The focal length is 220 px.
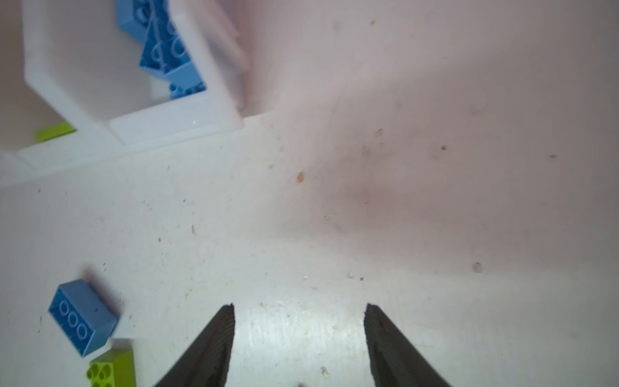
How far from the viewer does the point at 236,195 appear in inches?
7.20

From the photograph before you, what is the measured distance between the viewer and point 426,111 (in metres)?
0.151

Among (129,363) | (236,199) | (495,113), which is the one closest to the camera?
(495,113)

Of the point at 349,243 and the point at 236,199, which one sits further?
the point at 236,199

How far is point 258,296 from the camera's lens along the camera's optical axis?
176 mm

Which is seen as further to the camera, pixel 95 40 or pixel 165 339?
pixel 165 339

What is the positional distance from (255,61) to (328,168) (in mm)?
107

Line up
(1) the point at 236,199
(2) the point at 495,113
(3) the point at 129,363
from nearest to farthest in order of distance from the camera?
(2) the point at 495,113 → (1) the point at 236,199 → (3) the point at 129,363

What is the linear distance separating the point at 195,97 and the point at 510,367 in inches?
9.84

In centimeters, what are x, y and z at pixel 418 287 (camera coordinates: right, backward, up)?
(7.1, -14.9, -5.8)

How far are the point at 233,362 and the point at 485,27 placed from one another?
0.953 feet

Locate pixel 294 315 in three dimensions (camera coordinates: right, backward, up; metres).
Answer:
(-0.012, -0.169, -0.089)

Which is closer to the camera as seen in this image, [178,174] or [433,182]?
[433,182]

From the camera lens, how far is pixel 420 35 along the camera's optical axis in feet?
0.500

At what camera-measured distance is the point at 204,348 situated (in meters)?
0.066

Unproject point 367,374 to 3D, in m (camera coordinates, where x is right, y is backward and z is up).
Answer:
(0.040, -0.155, -0.118)

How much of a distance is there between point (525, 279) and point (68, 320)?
0.376m

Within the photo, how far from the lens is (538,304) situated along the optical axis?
13.4 centimetres

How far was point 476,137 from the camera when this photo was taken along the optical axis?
144 millimetres

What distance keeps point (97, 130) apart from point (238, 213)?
12.1cm

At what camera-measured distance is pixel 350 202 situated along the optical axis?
161 mm

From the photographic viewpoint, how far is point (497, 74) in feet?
0.466

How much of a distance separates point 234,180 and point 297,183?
0.185ft
